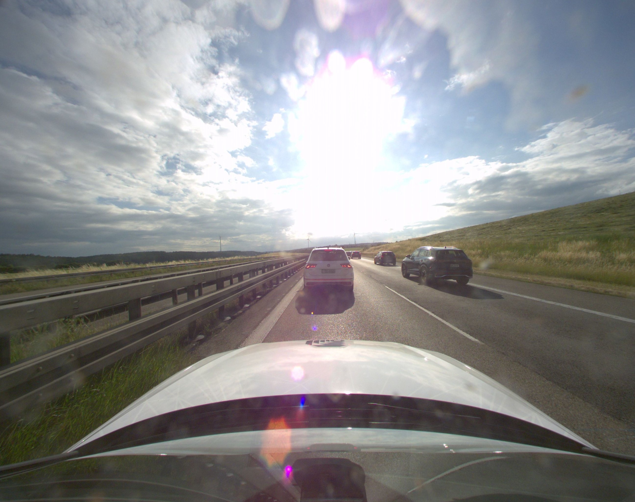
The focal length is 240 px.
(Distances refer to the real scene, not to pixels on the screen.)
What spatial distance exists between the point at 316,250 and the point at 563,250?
69.1ft

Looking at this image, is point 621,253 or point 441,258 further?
point 621,253

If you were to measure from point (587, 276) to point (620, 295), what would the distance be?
4976 mm

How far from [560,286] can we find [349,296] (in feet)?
28.8

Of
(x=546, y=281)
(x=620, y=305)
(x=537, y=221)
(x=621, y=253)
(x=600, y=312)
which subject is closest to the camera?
(x=600, y=312)

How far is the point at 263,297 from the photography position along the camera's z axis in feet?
27.4

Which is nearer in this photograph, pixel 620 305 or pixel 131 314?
pixel 131 314

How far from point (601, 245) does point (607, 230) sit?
14.0 m

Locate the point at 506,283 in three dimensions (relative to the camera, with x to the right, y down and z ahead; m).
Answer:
(8.12, 1.46, 10.45)

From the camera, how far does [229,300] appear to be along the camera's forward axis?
5.25 m

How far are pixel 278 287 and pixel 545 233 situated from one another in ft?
139

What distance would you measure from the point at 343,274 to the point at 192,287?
4.77 metres

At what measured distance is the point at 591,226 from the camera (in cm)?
3080

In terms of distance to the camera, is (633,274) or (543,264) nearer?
(633,274)

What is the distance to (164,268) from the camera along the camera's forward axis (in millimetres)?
23794

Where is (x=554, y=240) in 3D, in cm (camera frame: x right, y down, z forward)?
(2591, -104, 2644)

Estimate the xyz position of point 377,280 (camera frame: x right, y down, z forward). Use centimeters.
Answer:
(275, 150, 1172)

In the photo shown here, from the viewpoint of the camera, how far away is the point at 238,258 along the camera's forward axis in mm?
44345

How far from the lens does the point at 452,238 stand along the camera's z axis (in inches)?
2385

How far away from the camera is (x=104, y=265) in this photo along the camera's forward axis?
19.3 meters

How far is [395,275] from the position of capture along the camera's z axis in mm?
14003

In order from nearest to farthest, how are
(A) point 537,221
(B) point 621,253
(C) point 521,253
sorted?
(B) point 621,253 < (C) point 521,253 < (A) point 537,221

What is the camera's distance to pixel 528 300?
6831 millimetres
